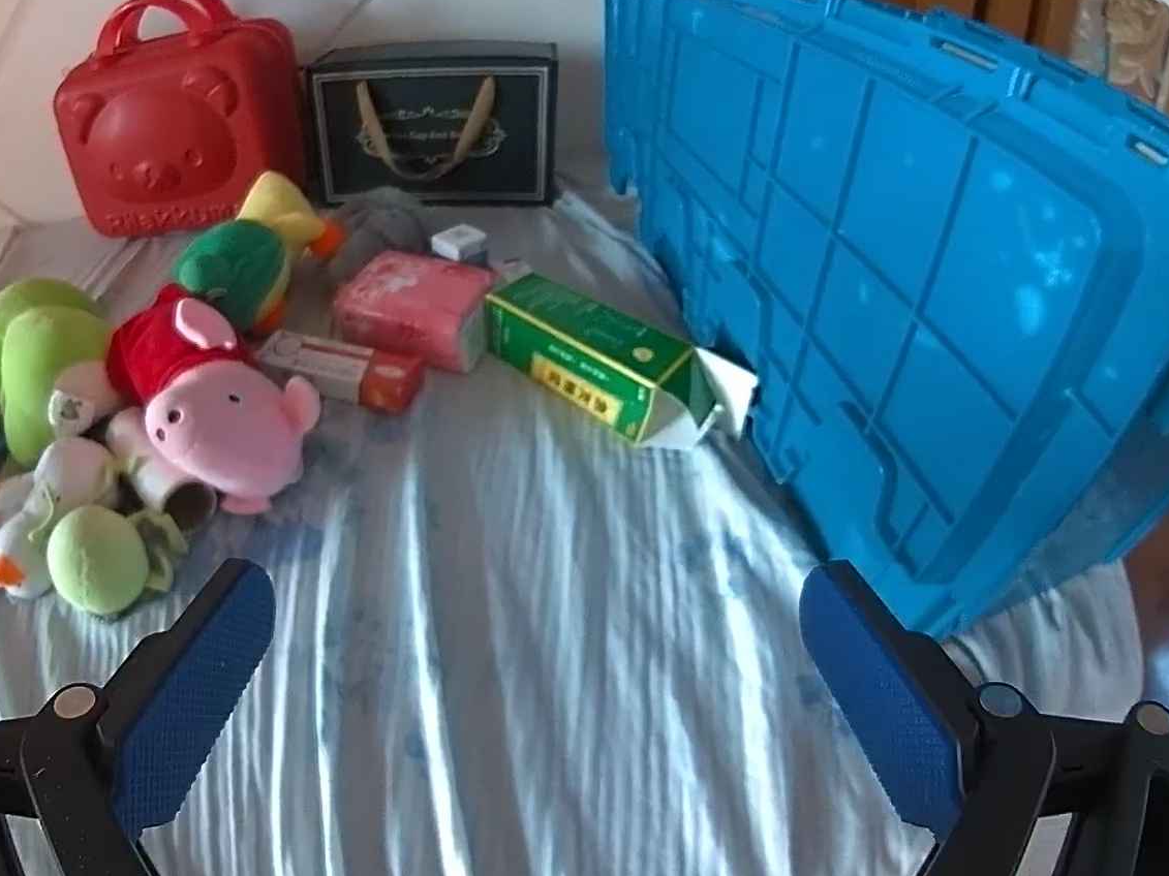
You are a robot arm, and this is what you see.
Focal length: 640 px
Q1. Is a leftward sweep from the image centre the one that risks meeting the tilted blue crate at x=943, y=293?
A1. no

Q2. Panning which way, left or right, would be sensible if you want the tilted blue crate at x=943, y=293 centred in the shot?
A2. right

